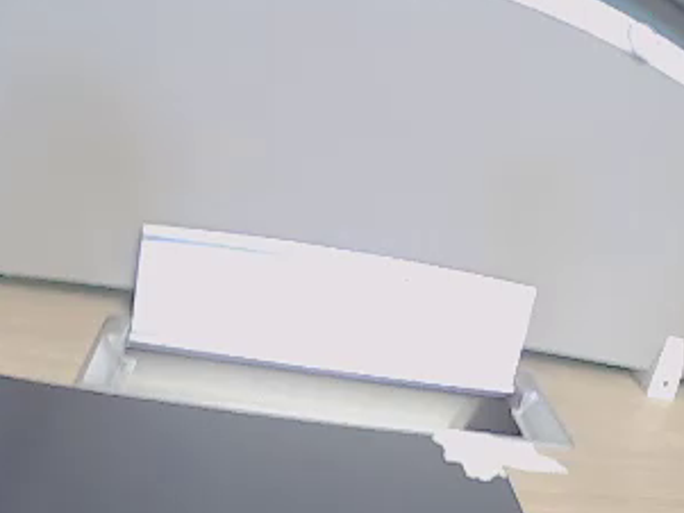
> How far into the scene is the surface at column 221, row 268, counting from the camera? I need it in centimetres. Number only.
46.9
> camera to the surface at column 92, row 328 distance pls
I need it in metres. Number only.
0.451
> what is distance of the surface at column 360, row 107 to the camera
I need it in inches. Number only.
17.9
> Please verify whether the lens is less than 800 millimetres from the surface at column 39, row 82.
yes
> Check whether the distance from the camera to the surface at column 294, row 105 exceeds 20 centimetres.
yes
